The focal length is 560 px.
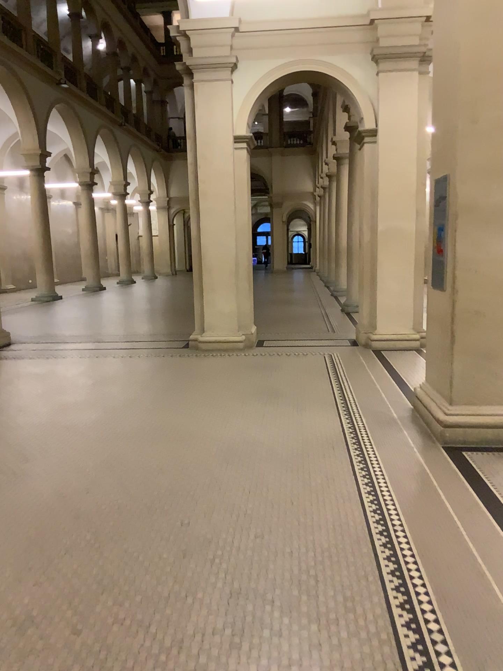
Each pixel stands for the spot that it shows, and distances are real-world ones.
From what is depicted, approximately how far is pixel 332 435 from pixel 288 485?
0.98 meters

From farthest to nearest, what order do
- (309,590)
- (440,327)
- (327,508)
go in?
(440,327), (327,508), (309,590)

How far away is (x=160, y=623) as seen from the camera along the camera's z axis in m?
2.34

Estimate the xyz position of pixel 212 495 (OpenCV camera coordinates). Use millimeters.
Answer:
(-242, 1060, 3529)

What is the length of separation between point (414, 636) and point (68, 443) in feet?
10.1

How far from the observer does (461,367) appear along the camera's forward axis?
4.31 metres

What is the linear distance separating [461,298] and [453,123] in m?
1.36

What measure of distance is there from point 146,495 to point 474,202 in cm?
307

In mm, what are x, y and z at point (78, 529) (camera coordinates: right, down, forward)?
(-965, 1130, 3125)

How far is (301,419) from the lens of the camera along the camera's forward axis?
16.1 ft

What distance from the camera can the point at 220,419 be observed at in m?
4.94

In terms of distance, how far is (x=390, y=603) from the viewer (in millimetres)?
2426

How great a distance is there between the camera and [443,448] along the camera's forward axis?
4.20 meters

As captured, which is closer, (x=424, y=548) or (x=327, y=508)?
(x=424, y=548)

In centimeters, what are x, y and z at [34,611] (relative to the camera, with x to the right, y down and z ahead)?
(-94, 123, 243)

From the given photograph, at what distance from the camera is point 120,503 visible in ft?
11.3

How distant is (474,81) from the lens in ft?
13.2

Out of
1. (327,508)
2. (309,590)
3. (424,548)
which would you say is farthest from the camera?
(327,508)

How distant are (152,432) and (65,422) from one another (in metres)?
0.84

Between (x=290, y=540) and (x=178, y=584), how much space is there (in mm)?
671

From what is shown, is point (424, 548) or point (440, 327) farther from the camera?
point (440, 327)

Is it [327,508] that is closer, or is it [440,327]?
[327,508]

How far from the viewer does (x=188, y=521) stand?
10.5ft
